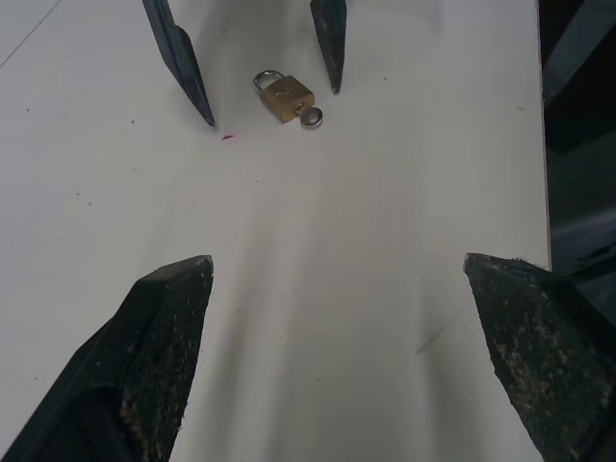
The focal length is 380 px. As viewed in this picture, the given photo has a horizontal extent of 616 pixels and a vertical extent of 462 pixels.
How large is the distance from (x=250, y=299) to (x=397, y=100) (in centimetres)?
13.2

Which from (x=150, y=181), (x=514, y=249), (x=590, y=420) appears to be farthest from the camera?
(x=150, y=181)

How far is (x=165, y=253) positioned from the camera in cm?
18.3

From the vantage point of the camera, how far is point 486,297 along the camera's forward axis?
91 millimetres

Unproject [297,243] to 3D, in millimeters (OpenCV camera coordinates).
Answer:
(-5, 5, 175)

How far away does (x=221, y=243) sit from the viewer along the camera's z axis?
0.18 meters

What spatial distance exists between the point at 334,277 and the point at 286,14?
196 mm

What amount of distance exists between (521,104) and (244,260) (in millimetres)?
163

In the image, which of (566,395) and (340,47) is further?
(340,47)

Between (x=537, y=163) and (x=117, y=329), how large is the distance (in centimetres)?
18.8

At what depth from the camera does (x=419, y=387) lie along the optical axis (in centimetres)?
14.0

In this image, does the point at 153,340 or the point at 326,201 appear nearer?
the point at 153,340

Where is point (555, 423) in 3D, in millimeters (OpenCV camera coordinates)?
(45, 34, 68)

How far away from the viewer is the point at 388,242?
0.17m

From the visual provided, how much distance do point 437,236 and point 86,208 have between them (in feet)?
0.60

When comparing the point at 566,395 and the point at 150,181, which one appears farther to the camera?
the point at 150,181

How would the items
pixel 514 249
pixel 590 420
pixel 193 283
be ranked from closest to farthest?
pixel 590 420, pixel 193 283, pixel 514 249

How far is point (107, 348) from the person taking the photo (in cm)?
6.2

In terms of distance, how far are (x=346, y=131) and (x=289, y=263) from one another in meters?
0.08

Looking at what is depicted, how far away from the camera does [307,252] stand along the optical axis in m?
0.17

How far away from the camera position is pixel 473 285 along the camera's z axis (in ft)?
0.32

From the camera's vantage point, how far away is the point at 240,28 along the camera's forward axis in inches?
10.25

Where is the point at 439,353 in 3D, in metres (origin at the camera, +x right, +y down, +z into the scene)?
(0.050, 0.046, 0.144)
